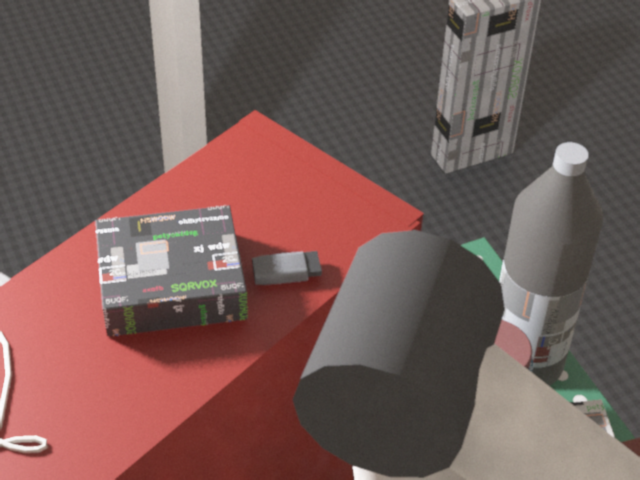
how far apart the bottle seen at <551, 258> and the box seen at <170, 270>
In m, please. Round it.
about 0.5 m
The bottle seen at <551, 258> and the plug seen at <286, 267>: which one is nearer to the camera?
the plug
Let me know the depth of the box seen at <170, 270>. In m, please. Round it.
about 0.8 m
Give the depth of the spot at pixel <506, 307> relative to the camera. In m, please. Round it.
about 1.3 m
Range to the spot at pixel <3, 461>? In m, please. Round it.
about 0.7 m
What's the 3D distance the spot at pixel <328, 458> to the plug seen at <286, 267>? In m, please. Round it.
about 0.2 m
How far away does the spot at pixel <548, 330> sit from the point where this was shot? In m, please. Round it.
about 1.3 m
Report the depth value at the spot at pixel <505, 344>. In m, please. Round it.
about 1.2 m
